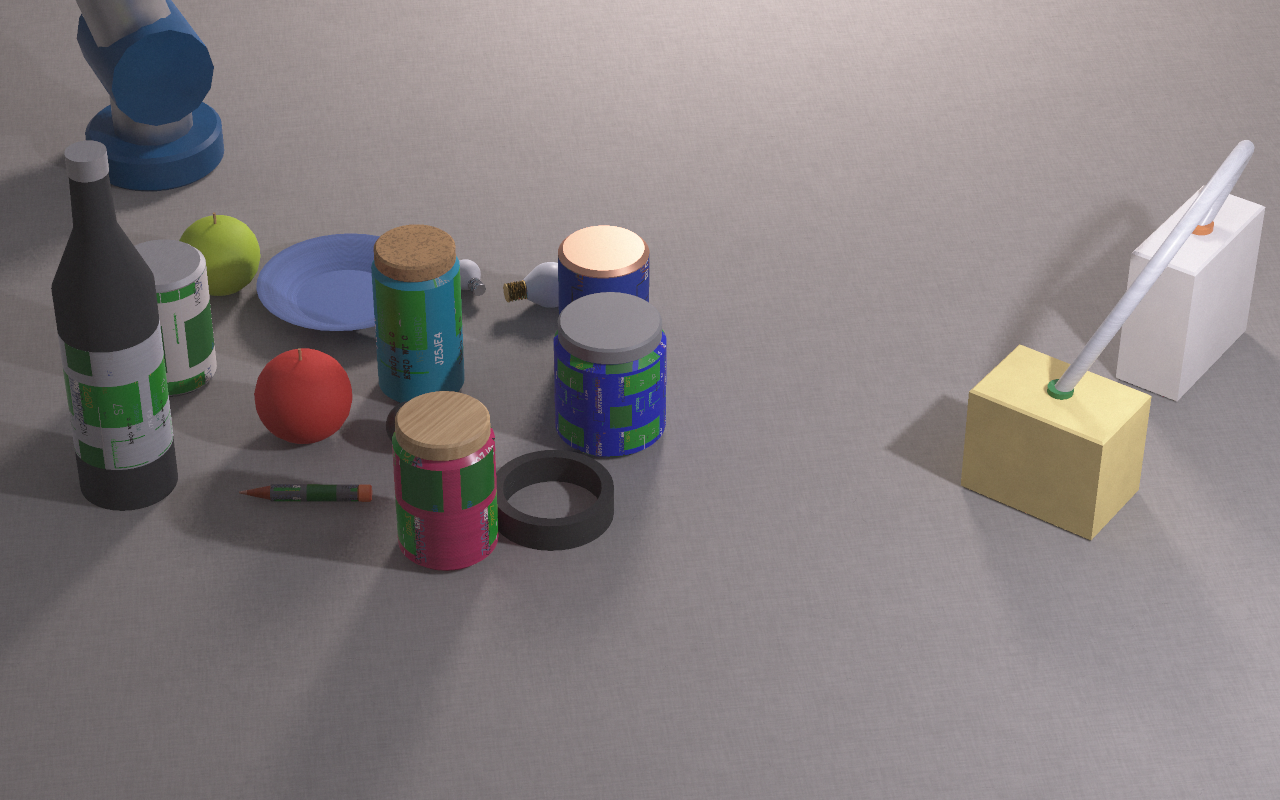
So is the bottle @ [111, 349] further from the camera than 1.2m, would you say?
Yes.
Report the depth value at the bulb @ [536, 286]. [m]
Roughly 2.39m.
Please report the distance between the lens and the surface at [51, 116]. [m]
The surface at [51, 116] sits about 2.67m away.
